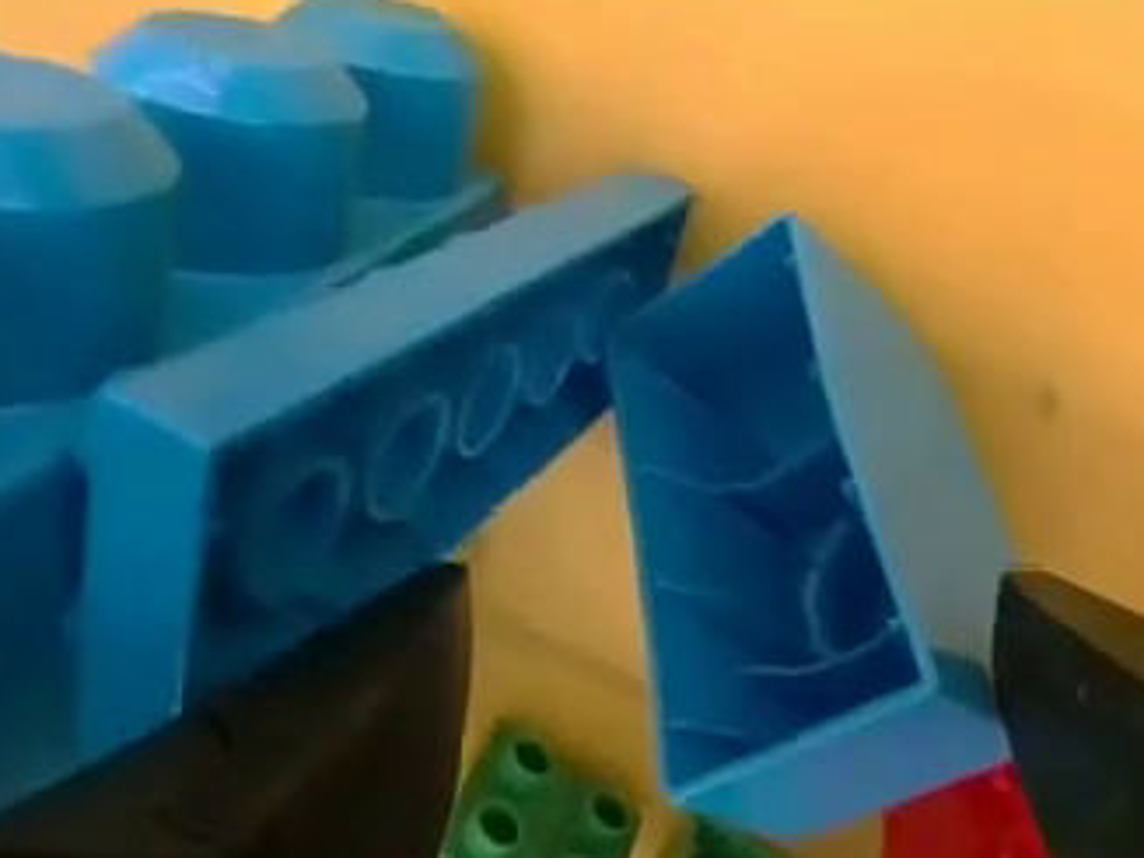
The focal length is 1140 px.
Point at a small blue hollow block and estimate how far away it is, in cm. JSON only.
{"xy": [799, 541], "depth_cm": 13.8}
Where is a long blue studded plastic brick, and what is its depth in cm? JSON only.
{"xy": [1, 309], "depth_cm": 7.8}
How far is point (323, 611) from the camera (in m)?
0.097
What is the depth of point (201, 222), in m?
0.107
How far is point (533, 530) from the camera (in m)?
0.188
